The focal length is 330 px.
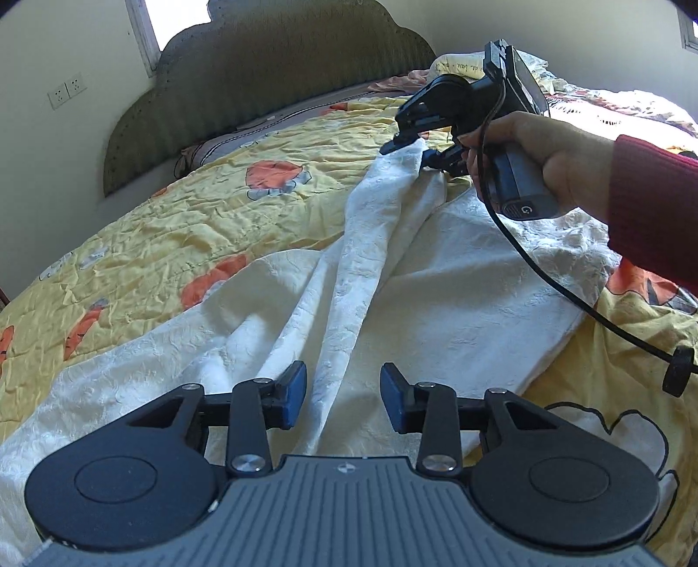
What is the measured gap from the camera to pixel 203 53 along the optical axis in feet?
3.277

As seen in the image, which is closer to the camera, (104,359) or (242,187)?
(104,359)

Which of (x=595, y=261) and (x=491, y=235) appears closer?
(x=595, y=261)

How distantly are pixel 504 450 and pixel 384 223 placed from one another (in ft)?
0.667

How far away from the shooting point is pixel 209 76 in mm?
1069

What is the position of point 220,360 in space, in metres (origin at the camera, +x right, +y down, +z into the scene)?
(-0.071, 0.039, 0.172)

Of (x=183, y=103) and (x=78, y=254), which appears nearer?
(x=78, y=254)

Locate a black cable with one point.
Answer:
[568, 295]

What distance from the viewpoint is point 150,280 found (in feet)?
1.050

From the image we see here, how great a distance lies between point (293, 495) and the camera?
5.2 cm

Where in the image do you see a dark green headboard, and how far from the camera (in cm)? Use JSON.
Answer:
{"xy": [271, 73], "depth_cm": 121.8}

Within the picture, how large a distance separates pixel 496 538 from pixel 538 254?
0.684 ft

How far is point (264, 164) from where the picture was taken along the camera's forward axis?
53.8cm

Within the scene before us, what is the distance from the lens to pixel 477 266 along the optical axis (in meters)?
0.203

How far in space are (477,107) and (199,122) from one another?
1.312 meters

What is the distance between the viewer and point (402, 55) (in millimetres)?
1550

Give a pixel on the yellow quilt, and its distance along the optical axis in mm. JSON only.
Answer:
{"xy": [196, 219], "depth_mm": 414}

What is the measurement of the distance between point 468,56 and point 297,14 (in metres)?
0.929

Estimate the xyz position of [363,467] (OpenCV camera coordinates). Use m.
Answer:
(0.004, 0.036, 0.061)

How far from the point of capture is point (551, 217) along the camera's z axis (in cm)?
16.7
